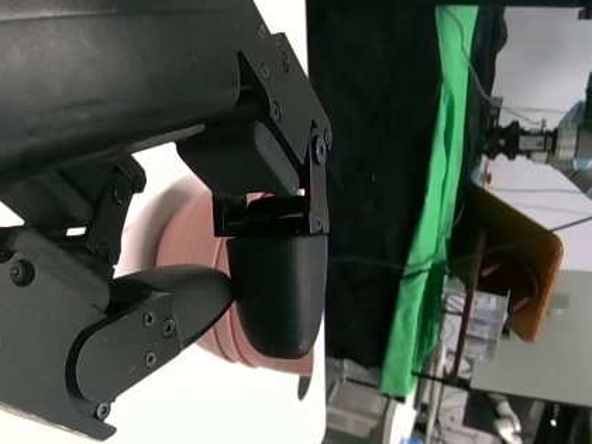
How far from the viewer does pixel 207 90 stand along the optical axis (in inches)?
3.52

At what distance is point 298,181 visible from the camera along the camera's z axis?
0.136 m

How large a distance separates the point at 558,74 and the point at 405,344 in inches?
46.07

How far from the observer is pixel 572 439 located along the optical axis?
477.0 centimetres

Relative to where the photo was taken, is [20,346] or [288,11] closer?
[20,346]

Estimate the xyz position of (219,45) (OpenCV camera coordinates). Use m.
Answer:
(-0.013, -0.029, 0.092)

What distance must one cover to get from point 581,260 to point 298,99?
2.281 m

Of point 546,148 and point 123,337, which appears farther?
point 546,148

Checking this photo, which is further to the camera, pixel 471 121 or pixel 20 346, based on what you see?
pixel 471 121

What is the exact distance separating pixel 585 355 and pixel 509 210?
54.5 centimetres

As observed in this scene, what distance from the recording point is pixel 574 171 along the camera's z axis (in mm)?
1461

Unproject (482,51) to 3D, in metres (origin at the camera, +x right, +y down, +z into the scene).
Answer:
(0.361, -0.331, 1.136)

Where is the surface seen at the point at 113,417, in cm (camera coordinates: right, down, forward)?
(-11.3, 12.2, 33.2)

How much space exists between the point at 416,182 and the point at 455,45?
8.62 inches

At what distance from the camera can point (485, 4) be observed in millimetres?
768

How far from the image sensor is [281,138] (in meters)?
0.124

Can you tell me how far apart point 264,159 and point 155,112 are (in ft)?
0.139

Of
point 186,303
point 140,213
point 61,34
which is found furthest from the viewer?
point 140,213

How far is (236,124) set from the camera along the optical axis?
0.117m

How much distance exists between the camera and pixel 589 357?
1.510m

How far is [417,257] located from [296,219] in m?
0.907

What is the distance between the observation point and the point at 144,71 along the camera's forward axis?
7.6 centimetres

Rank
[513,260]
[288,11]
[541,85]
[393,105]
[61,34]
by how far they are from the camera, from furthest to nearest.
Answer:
[541,85]
[513,260]
[393,105]
[288,11]
[61,34]
